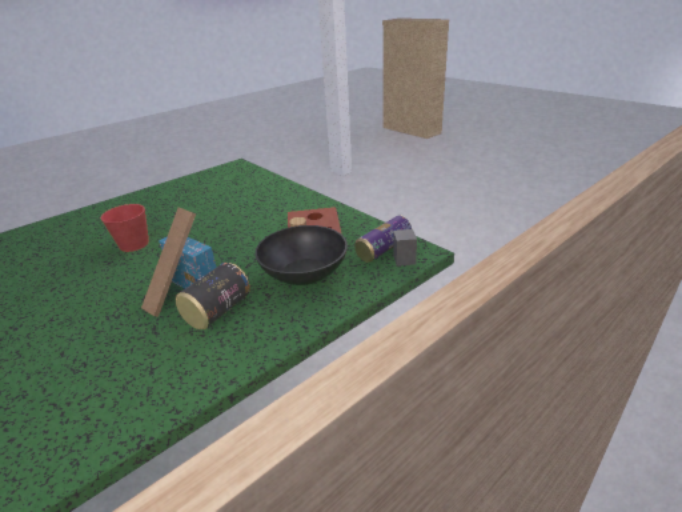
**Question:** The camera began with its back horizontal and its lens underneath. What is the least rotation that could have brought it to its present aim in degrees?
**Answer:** 58°

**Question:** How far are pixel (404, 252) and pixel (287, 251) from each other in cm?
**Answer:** 24.0 centimetres

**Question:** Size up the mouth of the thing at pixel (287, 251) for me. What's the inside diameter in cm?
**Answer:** 16.9 centimetres

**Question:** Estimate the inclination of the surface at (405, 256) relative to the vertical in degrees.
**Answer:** 0°

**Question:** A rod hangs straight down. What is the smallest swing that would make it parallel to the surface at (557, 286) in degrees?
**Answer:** 0°

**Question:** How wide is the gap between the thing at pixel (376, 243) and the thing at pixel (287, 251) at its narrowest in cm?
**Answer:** 3.1 centimetres

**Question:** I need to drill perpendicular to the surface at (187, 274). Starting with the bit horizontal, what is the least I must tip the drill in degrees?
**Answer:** 0°

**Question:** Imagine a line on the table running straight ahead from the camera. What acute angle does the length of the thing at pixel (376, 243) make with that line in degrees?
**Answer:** 46°

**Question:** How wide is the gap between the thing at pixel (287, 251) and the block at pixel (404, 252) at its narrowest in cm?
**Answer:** 9.6 centimetres

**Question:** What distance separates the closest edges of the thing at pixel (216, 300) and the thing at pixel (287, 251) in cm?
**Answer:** 3.3 centimetres

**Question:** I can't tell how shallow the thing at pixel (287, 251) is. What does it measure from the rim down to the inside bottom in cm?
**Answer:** 5.5 centimetres

